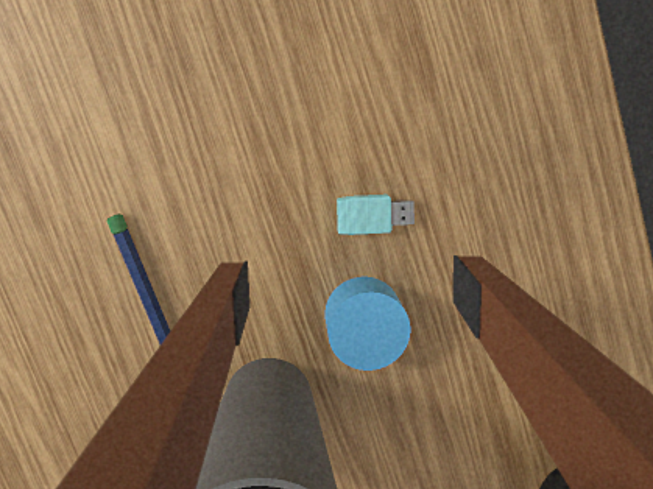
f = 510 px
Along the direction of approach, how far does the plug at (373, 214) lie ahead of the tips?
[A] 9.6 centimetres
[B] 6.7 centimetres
A
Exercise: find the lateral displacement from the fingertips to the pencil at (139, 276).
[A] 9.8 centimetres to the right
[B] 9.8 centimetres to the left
B
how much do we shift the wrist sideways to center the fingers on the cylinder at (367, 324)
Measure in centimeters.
1.4 centimetres to the right
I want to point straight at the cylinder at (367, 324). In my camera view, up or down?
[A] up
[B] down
B
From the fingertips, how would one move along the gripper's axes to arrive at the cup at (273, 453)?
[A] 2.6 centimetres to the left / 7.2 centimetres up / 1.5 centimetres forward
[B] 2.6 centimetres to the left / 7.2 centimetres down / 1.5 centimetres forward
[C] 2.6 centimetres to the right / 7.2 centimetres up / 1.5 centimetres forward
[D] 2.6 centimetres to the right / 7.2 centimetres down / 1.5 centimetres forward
B
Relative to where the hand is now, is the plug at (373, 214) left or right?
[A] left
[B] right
B
